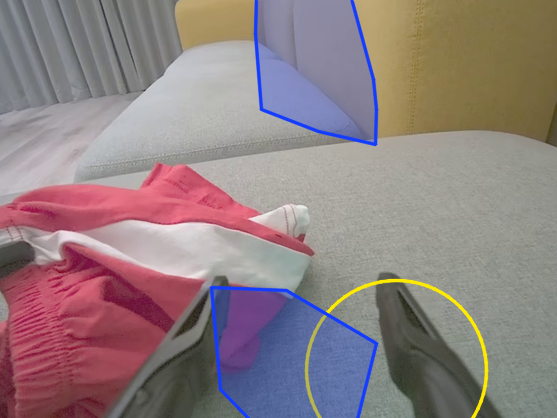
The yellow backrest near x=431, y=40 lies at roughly 0.599 metres from the camera.
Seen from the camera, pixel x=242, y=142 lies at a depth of 0.697 metres.
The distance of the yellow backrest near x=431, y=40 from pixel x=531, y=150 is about 0.261 metres.
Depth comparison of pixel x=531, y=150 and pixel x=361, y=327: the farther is pixel x=531, y=150.
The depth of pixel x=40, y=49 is 3.435 metres.
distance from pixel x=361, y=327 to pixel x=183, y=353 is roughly 0.152 metres
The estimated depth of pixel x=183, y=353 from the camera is 0.078 metres.
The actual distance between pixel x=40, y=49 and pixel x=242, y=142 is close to 3.615 metres.
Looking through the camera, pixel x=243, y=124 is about 0.737 metres away.
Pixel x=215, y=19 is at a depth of 2.824 metres.
